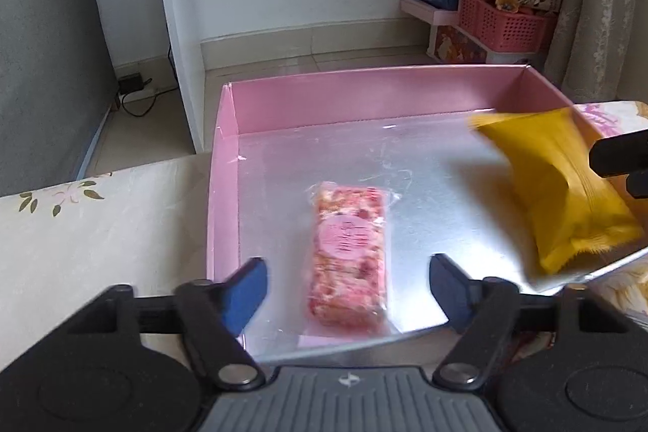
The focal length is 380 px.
Along the viewing direction, how far away is the yellow packet at 576,212 (cm)? -> 17.8 centimeters.
Measure the width of the red packet at 349,274 from the image. I need it in cm. -> 3.3 centimeters.
